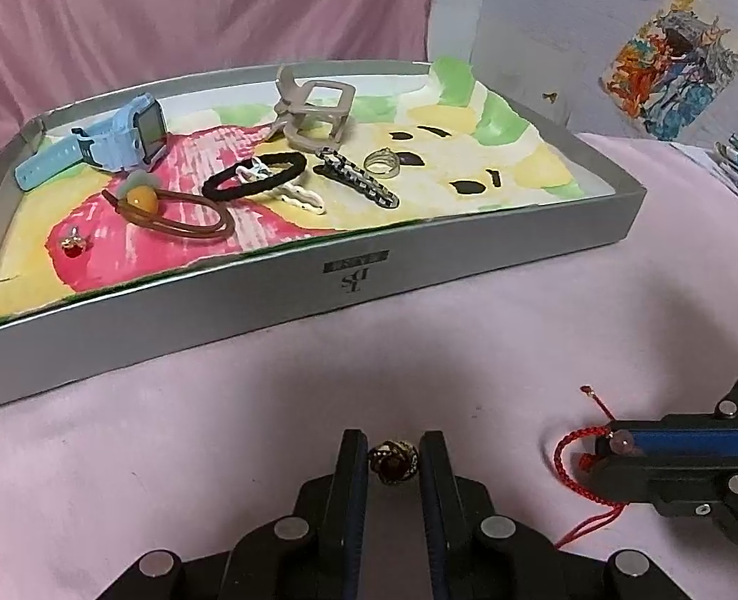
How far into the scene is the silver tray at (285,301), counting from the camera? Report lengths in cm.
15.0 centimetres

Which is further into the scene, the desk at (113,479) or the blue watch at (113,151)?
The blue watch

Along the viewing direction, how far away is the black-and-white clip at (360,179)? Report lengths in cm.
23.0 centimetres

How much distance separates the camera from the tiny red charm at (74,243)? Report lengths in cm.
16.9 centimetres

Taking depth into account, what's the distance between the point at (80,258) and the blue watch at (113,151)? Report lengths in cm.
7.3 centimetres

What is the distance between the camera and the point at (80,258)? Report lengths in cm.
17.1 centimetres

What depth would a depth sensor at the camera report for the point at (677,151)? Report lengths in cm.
40.8 centimetres

